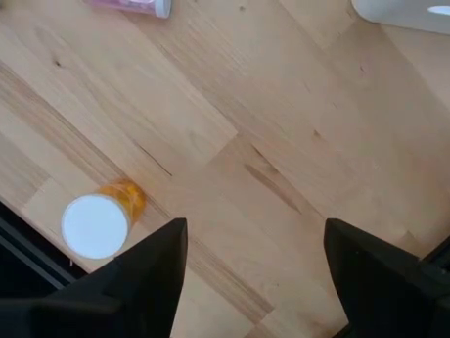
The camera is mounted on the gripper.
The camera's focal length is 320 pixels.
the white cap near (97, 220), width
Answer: ~4.4 cm
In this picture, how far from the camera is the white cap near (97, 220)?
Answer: ~21.3 cm
